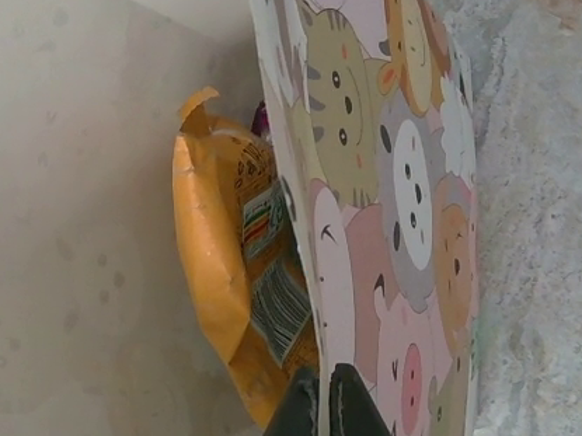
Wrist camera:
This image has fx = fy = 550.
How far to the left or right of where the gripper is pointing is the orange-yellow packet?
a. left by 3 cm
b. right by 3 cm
a.
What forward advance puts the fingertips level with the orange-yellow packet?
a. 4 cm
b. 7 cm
b.
